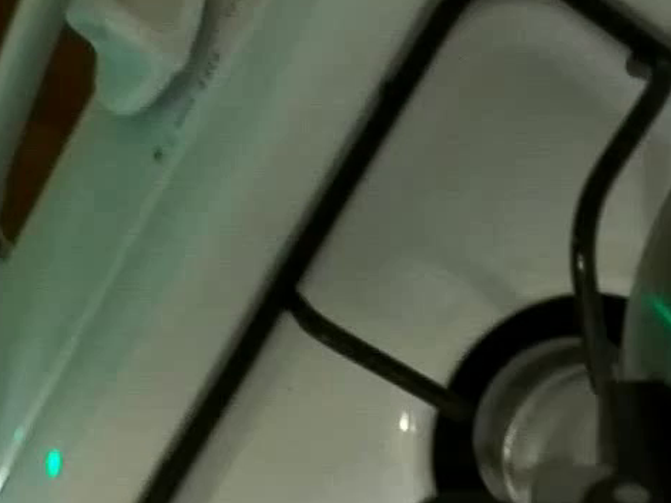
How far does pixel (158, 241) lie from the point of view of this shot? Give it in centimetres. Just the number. 30.2
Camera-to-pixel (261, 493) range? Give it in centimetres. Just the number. 32.8
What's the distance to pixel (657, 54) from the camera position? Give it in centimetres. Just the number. 30.0
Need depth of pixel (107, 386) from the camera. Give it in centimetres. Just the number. 29.7
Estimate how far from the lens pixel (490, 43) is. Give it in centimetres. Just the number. 30.5
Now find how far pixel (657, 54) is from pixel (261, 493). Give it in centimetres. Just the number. 17.9
